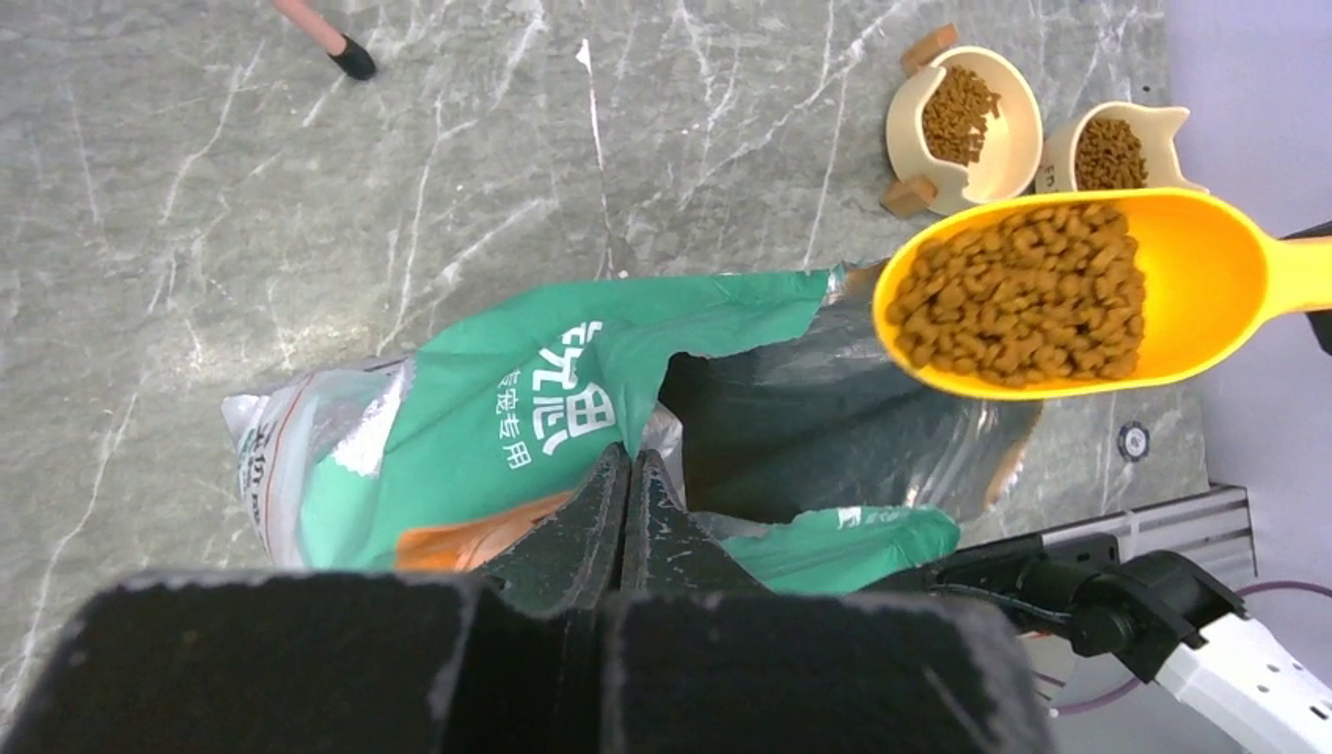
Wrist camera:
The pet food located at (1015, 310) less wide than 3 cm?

No.

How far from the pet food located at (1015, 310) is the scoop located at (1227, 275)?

7.3 cm.

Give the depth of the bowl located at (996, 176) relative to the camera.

56.7 cm.

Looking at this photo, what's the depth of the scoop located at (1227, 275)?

20.6 cm.

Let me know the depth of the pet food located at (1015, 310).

19.6 cm.

